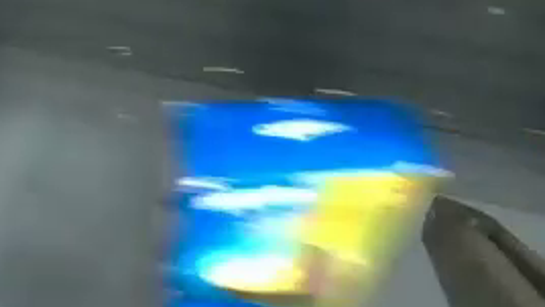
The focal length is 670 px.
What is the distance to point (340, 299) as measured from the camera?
1.046ft

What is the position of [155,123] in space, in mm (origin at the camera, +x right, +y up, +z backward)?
(-78, 21, -438)

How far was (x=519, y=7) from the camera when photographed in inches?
15.17

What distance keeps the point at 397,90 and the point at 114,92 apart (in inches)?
7.00

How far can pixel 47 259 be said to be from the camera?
0.360 metres

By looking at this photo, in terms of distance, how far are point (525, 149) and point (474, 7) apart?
0.116 metres

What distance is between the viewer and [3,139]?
1.344ft

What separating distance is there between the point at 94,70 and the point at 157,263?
0.488 feet

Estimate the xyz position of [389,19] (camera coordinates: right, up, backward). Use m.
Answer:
(0.061, 0.073, -0.398)

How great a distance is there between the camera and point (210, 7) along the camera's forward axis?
15.77 inches

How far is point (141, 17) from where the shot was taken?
41.2 centimetres

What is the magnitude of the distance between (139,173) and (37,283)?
100 mm

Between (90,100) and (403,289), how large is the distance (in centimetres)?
23.2

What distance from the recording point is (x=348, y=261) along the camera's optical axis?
308 mm

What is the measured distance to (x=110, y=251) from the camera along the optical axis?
0.374m

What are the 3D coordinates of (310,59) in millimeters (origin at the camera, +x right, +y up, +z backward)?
(20, 55, -422)

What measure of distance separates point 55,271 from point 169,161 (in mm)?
107

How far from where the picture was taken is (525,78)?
1.380ft
